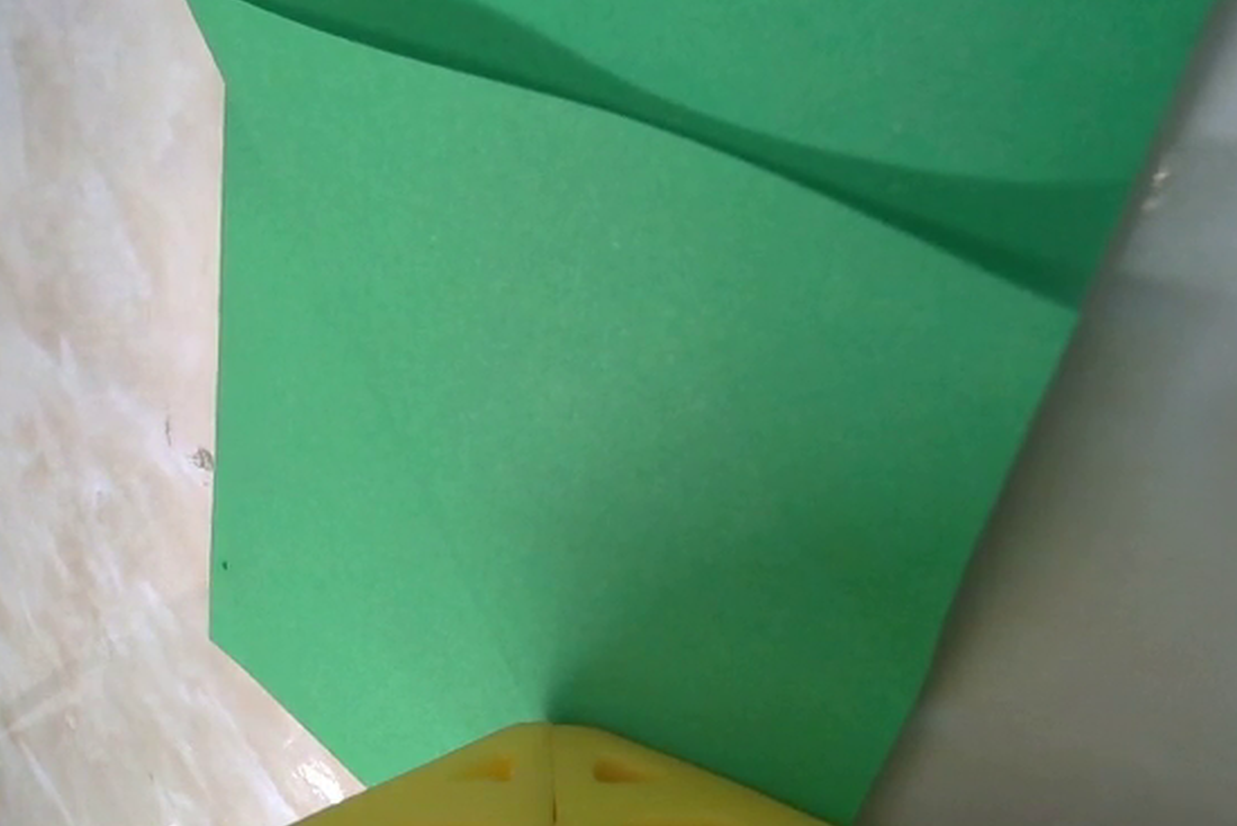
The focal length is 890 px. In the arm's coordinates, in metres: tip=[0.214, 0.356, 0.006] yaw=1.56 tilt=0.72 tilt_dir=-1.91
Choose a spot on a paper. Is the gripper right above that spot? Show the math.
Paper: pixel (624, 383)
Where the gripper would land: (562, 769)
Gap right in the image ≈ 0.010 m
Gap up in the image ≈ 0.043 m
Image right, in the arm's axes = (cos(yaw), sin(yaw)) = (cos(1.56), sin(1.56)) = (0.011, 1.000)
Image up, in the arm's axes = (-sin(yaw), cos(yaw)) = (-1.000, 0.011)
Move = gap right × image right + gap up × image up = 0.010 × (0.011, 1.000) + 0.043 × (-1.000, 0.011) = (-0.043, 0.010) m
New position = tip + move = (0.214, 0.356) + (-0.043, 0.010) = (0.171, 0.366) m
Length of the move = √((-0.043)² + 0.010²) = 0.044 m
Lined up (within 0.02 m)? 0.044 ≥ 0.02, so no
